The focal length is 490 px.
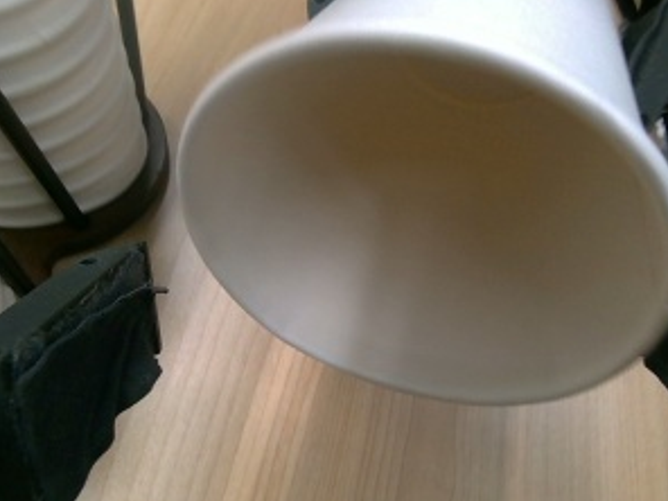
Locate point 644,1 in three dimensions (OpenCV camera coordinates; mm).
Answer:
(80, -64, 122)

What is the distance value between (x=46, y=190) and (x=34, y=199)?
1.1cm

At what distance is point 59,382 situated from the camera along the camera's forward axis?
67 mm

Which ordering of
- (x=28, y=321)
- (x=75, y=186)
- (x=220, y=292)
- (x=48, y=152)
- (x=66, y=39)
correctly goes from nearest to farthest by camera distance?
(x=28, y=321) → (x=66, y=39) → (x=48, y=152) → (x=75, y=186) → (x=220, y=292)

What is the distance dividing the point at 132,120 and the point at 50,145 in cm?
4.2

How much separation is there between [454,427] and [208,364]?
0.106 meters

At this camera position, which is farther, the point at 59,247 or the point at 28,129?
the point at 59,247

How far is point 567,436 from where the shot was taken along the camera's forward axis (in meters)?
0.211

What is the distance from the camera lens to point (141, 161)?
0.227 m

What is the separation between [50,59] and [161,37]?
15.1 cm

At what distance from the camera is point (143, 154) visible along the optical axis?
228mm

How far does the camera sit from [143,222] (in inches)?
9.02

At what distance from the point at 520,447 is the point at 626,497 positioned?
0.049m

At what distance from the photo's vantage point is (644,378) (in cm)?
23.0

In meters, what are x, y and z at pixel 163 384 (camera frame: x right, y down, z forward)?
(-0.068, 0.053, 0.196)

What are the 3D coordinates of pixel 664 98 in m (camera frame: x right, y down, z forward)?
(0.077, -0.036, 0.111)

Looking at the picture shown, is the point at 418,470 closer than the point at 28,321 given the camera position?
No

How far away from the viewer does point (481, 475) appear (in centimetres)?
19.8

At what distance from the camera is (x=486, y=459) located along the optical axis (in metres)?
0.201

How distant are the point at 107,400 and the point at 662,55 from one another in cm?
13.6

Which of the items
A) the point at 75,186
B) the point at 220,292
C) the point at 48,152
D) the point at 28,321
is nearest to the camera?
the point at 28,321

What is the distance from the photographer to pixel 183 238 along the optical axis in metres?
0.229

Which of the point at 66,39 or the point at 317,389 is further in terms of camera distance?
the point at 317,389
